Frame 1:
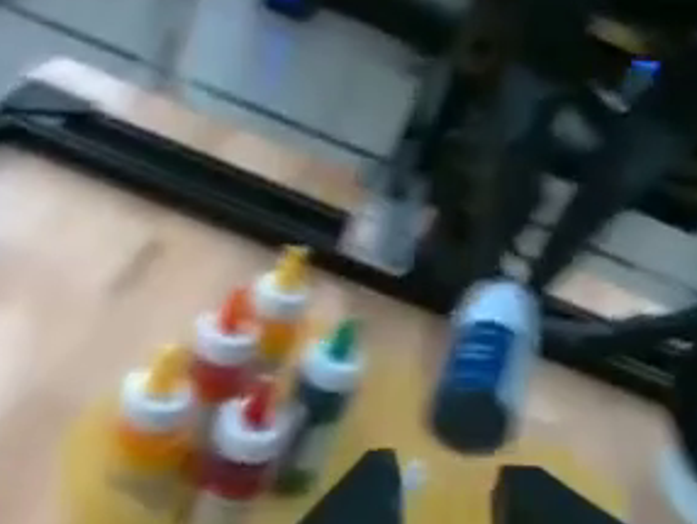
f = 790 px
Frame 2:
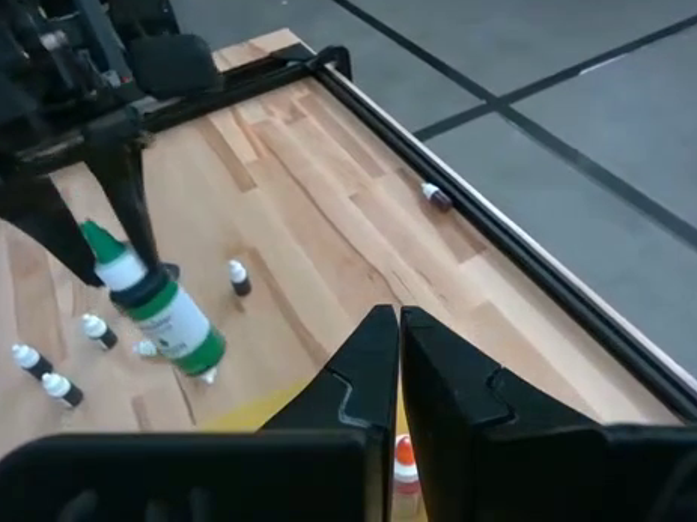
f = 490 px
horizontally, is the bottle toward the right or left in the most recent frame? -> Left
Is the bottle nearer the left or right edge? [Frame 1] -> Right
